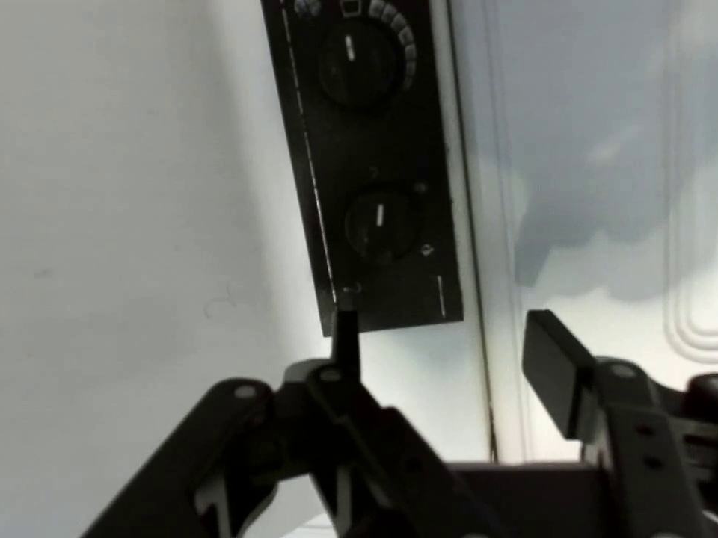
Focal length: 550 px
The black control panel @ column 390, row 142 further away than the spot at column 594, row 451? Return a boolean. True
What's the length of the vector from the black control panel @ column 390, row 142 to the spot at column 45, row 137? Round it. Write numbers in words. Ten centimetres
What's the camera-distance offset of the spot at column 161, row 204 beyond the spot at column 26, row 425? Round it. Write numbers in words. Three centimetres
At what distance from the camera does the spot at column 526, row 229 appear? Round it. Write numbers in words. Nineteen centimetres
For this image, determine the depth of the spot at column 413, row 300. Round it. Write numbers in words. Nineteen centimetres
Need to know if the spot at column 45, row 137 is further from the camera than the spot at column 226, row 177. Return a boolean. False
